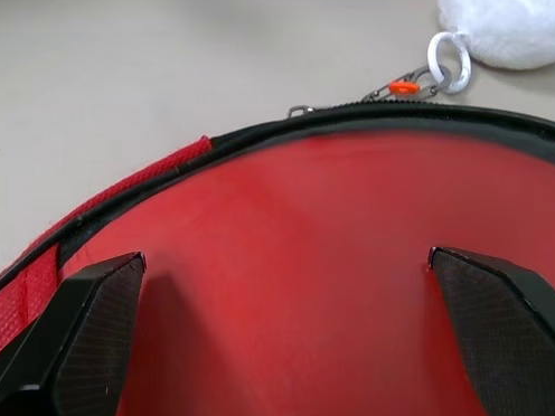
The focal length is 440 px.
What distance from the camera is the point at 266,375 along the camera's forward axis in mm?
91

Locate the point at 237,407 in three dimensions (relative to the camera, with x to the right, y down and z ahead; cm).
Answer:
(-0.8, 4.0, 8.7)

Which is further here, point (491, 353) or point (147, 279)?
point (147, 279)

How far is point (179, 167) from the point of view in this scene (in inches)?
4.96

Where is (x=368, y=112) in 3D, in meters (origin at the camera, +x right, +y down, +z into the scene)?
(0.027, -0.028, 0.134)

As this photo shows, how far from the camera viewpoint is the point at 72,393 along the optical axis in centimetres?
6.0

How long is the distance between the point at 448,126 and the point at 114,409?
0.11 m

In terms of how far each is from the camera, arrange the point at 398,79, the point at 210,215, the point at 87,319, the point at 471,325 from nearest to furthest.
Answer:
the point at 87,319
the point at 471,325
the point at 210,215
the point at 398,79

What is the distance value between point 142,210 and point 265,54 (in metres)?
0.10

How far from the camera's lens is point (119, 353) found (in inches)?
3.14

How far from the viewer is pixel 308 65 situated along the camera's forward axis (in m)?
0.18

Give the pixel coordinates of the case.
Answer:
(281,240)

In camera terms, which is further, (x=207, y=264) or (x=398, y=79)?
(x=398, y=79)

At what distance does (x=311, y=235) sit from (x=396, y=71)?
96mm

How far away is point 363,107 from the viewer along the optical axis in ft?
0.44

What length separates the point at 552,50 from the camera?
0.536 ft

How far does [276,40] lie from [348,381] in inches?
5.77

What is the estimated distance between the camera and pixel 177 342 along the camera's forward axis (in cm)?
9.5
